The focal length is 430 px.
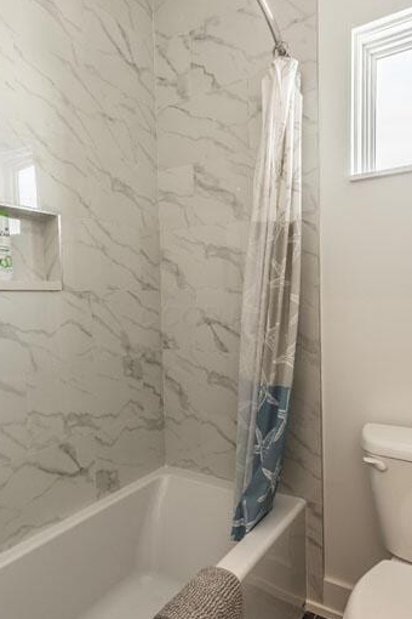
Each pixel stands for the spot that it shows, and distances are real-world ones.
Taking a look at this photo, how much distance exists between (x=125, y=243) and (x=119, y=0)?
0.98 m

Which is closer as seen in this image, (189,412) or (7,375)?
(7,375)

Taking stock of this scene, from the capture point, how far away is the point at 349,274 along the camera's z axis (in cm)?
150

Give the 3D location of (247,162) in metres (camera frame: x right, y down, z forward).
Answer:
(0.17, -0.58, 1.70)

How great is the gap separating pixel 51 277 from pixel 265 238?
2.55ft

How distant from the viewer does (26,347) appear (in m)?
1.43

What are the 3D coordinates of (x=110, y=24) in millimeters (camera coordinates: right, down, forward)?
(-378, -1130, 1732)

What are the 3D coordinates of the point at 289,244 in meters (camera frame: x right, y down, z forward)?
(0.29, -0.23, 1.51)

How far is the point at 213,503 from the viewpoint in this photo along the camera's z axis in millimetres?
1768

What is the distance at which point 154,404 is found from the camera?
6.38 ft

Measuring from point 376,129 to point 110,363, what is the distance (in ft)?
4.31

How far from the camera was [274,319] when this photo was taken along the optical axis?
150 cm

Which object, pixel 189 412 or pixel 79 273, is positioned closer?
pixel 79 273

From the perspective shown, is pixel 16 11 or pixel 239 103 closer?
pixel 16 11

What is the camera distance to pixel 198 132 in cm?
183

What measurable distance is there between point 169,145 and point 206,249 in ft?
1.66

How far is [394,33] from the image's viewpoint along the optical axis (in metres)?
1.43

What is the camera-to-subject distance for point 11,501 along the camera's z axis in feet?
4.52

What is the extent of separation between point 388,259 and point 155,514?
4.61 feet

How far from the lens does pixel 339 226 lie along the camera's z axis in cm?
151

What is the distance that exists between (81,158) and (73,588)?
5.08ft
